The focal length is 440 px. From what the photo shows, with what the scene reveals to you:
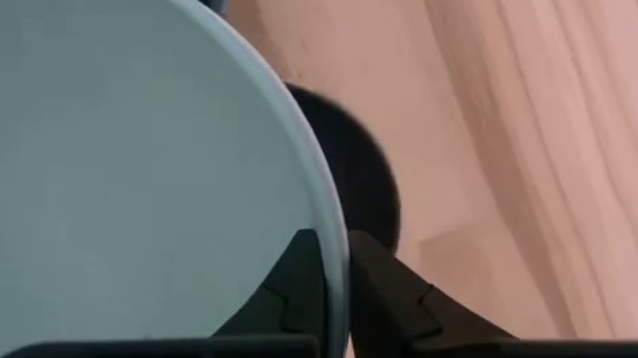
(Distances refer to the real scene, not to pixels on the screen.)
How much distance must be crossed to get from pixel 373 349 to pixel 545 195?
0.309 m

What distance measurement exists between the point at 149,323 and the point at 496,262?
0.287 m

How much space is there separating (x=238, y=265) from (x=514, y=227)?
281 mm

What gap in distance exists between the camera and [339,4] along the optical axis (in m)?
0.321

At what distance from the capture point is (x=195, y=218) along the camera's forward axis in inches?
4.94

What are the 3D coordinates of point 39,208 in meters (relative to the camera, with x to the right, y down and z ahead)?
(-0.089, 0.009, 0.134)

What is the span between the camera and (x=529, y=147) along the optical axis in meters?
0.337

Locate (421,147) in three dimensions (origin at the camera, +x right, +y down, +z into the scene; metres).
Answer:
(0.077, -0.024, 0.335)

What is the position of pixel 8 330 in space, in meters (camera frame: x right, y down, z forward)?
(-0.100, 0.049, 0.135)

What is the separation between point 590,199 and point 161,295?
1.088ft

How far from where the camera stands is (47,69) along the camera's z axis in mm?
121

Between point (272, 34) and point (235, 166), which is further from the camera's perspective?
point (272, 34)

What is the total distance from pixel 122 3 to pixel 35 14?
28mm

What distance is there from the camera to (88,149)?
5.09 inches

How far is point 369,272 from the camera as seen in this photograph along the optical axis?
83mm

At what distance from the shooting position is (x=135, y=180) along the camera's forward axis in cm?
12.9

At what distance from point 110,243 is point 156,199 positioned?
0.075 ft

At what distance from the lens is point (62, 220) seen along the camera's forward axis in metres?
0.135

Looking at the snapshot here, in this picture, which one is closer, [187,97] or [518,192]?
[187,97]

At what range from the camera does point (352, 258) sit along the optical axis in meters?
0.092

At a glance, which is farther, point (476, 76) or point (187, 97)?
point (476, 76)
